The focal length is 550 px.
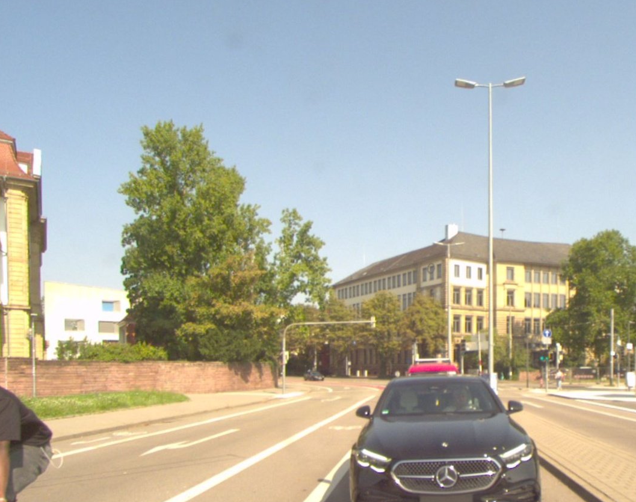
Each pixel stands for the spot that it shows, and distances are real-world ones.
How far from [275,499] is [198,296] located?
38.4 m

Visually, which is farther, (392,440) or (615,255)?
(615,255)

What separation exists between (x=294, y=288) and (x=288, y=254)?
371 centimetres

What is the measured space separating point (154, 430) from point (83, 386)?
18.9 meters

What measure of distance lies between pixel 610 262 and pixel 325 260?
4717cm

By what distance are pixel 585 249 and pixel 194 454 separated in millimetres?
72002

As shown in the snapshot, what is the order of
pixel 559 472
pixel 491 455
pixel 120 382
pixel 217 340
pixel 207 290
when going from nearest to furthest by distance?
pixel 491 455 < pixel 559 472 < pixel 120 382 < pixel 217 340 < pixel 207 290

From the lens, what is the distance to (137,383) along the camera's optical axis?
118 ft

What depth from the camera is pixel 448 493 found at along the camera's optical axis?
4.51 metres

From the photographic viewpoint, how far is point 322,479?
8.23m

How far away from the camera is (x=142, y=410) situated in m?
23.5

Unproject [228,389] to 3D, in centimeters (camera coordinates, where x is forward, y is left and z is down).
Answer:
(4193, 665, 1040)

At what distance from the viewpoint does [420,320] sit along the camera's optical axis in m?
75.4

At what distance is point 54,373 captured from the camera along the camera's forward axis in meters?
33.2

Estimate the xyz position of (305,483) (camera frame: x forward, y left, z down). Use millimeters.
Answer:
(7887, 213, 3459)

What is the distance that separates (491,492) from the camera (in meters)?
4.56

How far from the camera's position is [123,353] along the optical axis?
3578cm

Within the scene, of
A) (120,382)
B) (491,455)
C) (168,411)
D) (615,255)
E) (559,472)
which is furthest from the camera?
(615,255)

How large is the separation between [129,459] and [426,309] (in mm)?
68569

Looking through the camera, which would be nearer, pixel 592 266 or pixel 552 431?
pixel 552 431

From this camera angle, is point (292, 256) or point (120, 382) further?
point (292, 256)

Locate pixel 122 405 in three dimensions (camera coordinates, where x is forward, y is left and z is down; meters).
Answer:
(23.30, 7.85, 6.35)

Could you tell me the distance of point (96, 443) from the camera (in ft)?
47.1
